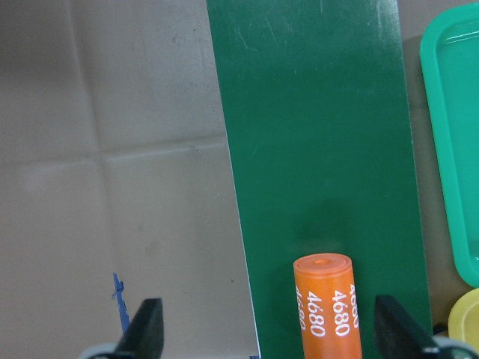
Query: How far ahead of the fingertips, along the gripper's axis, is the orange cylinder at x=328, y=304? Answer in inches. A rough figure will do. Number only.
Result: 3
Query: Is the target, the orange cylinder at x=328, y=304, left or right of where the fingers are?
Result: right
